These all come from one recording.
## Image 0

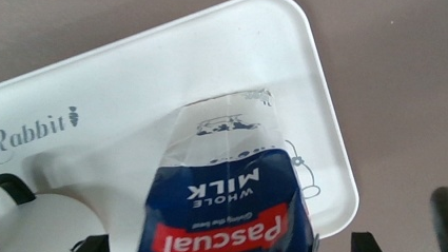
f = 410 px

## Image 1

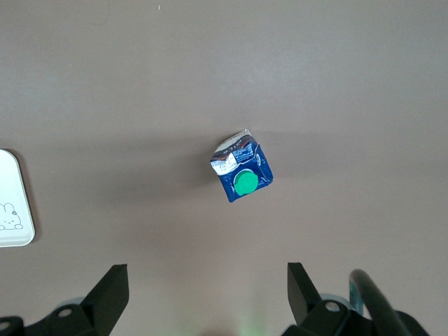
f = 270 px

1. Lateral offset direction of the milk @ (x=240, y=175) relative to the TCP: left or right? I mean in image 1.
right
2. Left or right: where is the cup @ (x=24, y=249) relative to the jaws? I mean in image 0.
left
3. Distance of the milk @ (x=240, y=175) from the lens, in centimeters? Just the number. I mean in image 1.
36.3
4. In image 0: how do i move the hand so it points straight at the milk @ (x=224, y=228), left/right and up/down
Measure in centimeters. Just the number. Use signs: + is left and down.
(0.2, -0.8)
